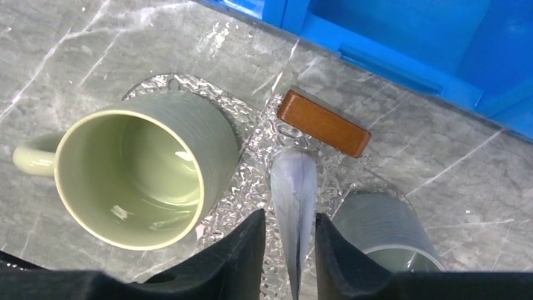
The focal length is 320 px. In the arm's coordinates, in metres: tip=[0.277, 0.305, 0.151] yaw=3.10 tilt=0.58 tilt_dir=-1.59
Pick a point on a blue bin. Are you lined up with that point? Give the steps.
Blue bin: pixel (507, 56)
Going straight down, the gripper lands at: (298, 153)
Error right in the image ≈ 0.136 m
Error up in the image ≈ 0.077 m
Image right, in the arm's axes = (cos(yaw), sin(yaw)) = (cos(3.10), sin(3.10)) = (-0.999, 0.042)
Image up, in the arm's axes = (-sin(yaw), cos(yaw)) = (-0.042, -0.999)
Move = error right · image right + error up · image up = 0.136 · (-0.999, 0.042) + 0.077 · (-0.042, -0.999) = (-0.139, -0.071) m
New position = tip + move = (0.277, 0.305) + (-0.139, -0.071) = (0.138, 0.234) m
Length of the move = √((-0.139)² + (-0.071)²) = 0.156 m
Lined up (within 0.02 m)? 0.156 ≥ 0.02, so no
